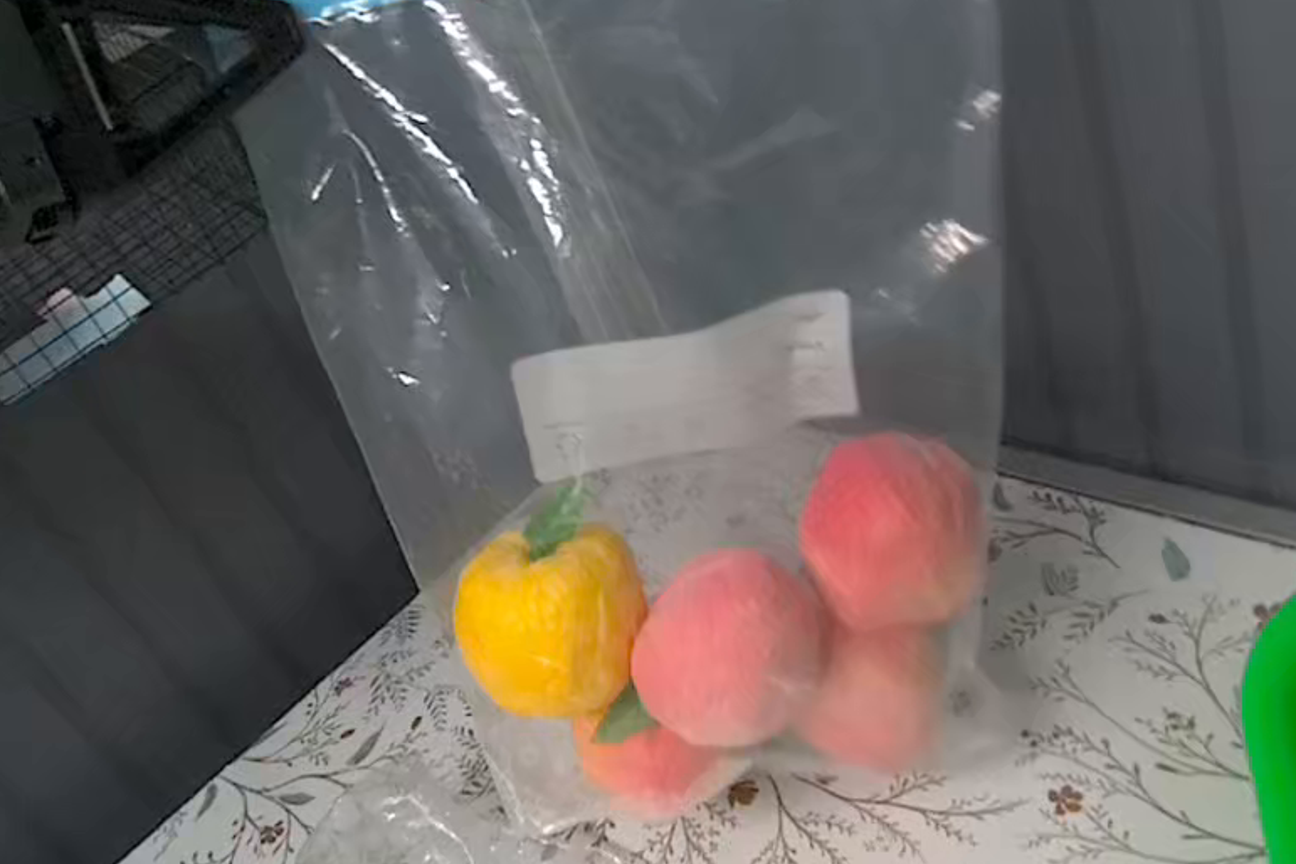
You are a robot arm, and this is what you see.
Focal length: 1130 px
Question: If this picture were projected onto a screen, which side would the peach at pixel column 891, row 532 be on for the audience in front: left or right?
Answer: right

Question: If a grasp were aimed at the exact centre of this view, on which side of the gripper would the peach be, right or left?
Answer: right

